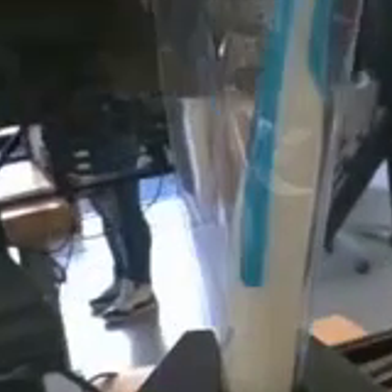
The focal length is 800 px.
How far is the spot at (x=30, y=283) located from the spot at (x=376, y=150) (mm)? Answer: It comes to 305 millimetres.
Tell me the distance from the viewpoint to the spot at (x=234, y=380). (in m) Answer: The spot at (x=234, y=380) sits about 0.086 metres away.
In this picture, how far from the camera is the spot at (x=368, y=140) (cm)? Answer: The camera is 66.9 centimetres from the spot at (x=368, y=140).
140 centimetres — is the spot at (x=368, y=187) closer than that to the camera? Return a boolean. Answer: True
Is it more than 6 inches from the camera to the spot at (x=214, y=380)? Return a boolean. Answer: False
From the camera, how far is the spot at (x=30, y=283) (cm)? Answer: It's about 59.1 centimetres away.
